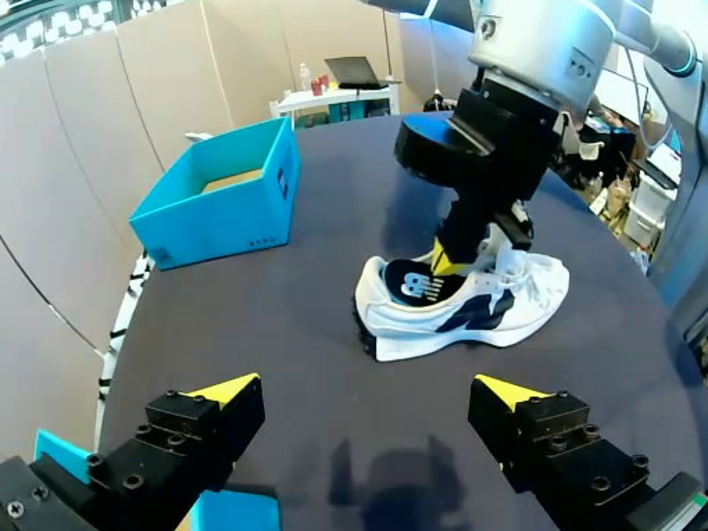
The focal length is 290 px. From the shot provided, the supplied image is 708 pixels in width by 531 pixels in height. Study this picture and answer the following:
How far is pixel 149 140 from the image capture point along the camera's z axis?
6.177 ft

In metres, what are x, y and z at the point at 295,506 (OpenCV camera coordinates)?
(-0.066, 0.252, 0.226)

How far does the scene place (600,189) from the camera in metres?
1.634

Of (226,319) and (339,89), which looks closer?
(226,319)

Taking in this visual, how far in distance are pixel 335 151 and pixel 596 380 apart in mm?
796

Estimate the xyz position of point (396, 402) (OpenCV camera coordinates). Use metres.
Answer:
(0.046, 0.153, 0.300)

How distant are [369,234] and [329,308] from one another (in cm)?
16.3

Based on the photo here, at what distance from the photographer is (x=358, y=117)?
1.725 m

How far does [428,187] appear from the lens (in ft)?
1.939

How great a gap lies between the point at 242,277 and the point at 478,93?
1.445 ft

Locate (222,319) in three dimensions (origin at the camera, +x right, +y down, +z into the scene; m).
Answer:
(-0.205, 0.083, 0.421)

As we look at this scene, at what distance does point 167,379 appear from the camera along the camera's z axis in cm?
35.2

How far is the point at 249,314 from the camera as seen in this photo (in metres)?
0.421

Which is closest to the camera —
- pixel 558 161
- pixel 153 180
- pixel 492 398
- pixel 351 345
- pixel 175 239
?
pixel 492 398

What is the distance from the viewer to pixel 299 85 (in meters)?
2.097

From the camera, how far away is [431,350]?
32.9 centimetres

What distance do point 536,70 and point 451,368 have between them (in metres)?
0.311

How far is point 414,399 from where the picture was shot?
0.980 feet

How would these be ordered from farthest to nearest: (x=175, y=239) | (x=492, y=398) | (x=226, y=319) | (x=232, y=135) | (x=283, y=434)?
1. (x=232, y=135)
2. (x=175, y=239)
3. (x=226, y=319)
4. (x=283, y=434)
5. (x=492, y=398)

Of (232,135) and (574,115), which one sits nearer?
(232,135)

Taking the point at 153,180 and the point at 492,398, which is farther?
the point at 153,180

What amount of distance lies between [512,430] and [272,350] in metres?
0.349

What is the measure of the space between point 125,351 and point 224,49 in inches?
104.01
